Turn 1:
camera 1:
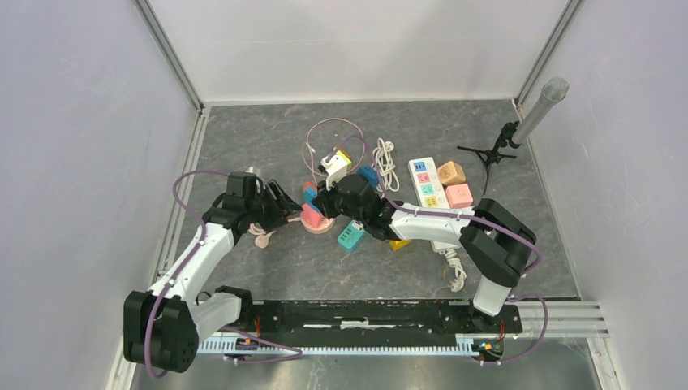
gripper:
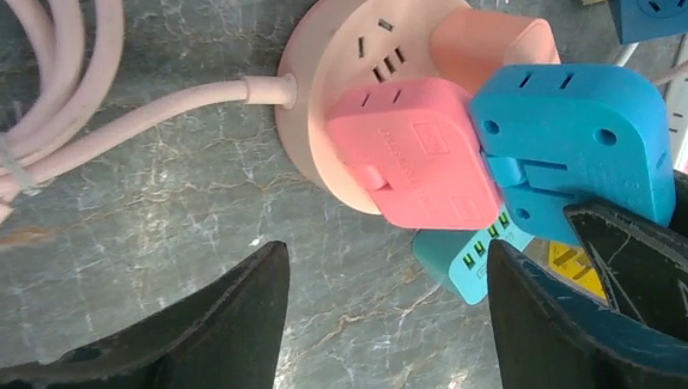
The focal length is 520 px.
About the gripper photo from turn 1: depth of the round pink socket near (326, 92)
19.3 centimeters or so.
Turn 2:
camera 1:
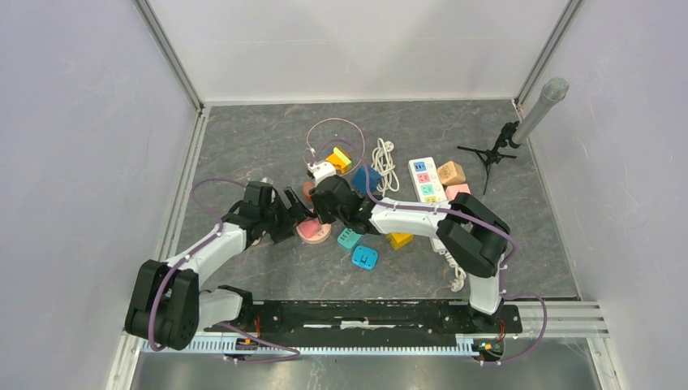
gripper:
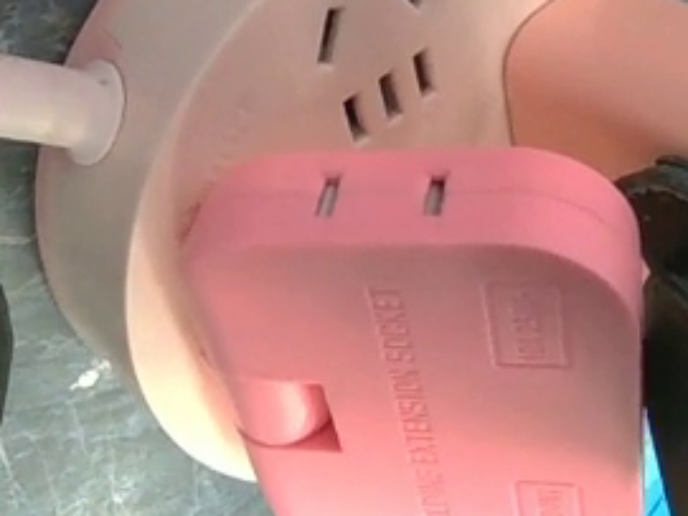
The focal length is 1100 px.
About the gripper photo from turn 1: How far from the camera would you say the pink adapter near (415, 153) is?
That's 17.6 centimeters.
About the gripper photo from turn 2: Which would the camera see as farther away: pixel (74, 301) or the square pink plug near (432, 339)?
It's pixel (74, 301).
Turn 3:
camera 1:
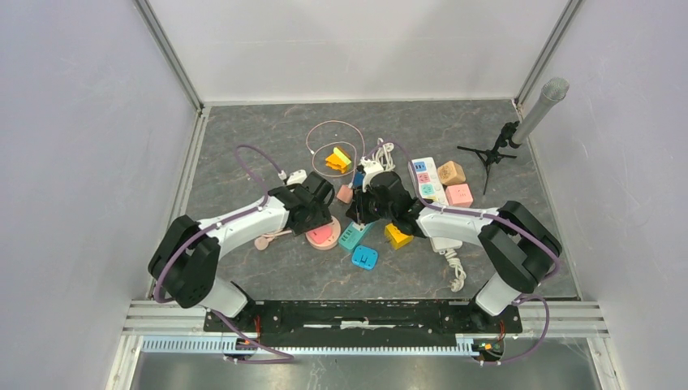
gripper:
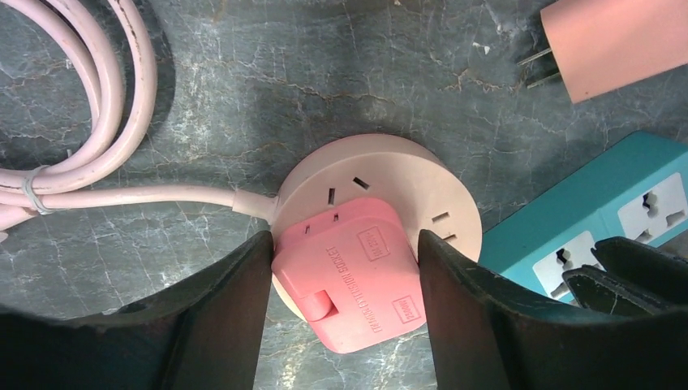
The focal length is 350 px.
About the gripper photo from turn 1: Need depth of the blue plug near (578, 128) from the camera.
I'd estimate 13.5 centimeters.
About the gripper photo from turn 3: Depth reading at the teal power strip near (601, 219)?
17.3 centimeters.
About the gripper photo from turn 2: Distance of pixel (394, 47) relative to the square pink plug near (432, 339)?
Approximately 4.3 centimeters.
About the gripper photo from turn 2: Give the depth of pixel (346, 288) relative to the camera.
12.7 centimeters.
